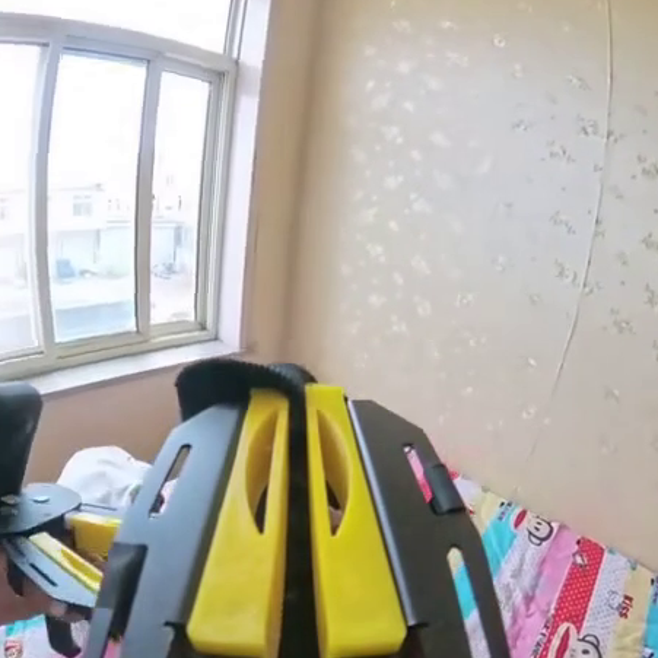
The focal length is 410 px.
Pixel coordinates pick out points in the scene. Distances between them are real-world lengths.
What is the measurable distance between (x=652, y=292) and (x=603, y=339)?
0.246 metres

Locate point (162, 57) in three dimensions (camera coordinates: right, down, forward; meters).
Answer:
(-0.738, -1.314, 1.634)

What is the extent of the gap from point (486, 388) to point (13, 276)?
201.1cm

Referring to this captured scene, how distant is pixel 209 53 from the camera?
1790 millimetres

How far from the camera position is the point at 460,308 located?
5.435ft

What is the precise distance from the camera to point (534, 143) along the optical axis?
139.5 cm

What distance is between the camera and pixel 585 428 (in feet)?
4.398

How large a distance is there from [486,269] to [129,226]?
1.564m

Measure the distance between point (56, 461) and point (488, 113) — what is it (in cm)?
228.1

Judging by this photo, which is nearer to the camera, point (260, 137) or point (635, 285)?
point (635, 285)

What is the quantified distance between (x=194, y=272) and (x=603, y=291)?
1891 mm

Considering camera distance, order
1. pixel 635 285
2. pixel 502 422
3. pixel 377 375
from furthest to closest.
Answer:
pixel 377 375 → pixel 502 422 → pixel 635 285

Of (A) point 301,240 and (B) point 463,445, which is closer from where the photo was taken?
(B) point 463,445

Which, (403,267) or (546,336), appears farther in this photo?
(403,267)

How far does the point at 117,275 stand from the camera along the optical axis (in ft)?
5.802

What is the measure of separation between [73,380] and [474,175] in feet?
6.030

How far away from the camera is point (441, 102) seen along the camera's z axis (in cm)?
160.6

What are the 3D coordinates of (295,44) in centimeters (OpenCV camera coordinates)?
(-14.1, -148.2, 187.5)

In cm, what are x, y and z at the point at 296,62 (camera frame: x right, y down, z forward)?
(-13.7, -139.4, 191.5)

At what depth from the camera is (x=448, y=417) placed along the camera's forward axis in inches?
67.88

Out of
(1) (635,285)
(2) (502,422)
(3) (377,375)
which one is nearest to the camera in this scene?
(1) (635,285)

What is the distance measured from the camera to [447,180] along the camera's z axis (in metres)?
1.642

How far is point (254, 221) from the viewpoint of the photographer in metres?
2.013
